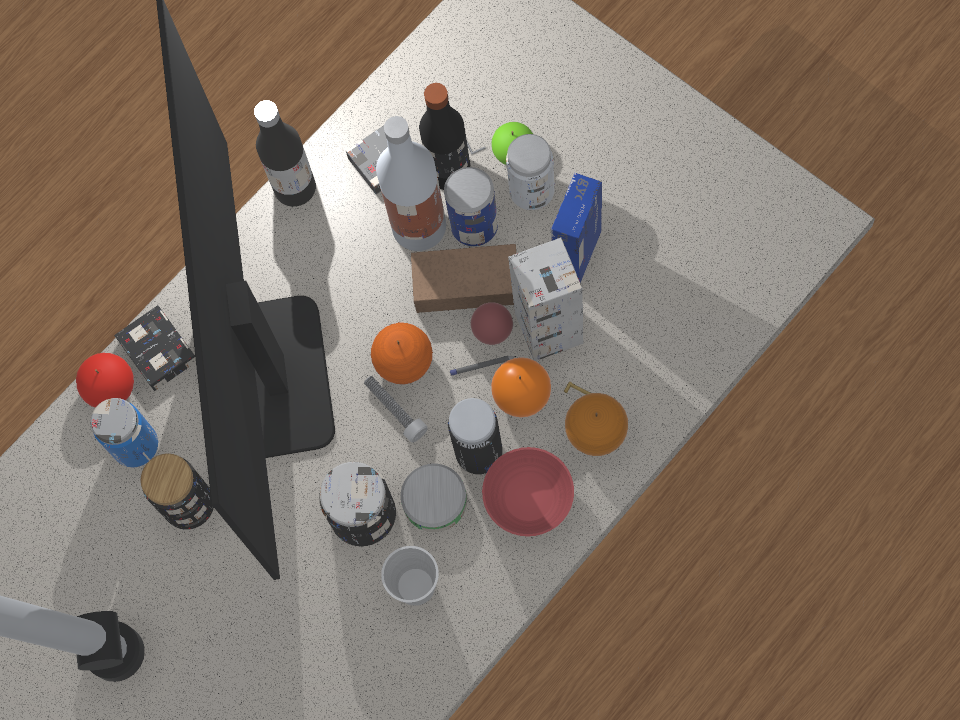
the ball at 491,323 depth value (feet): 7.5
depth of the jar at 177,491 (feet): 7.1
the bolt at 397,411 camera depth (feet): 7.5
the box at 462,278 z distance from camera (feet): 7.7
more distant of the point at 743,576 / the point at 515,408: point at 743,576
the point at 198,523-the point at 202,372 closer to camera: point at 202,372
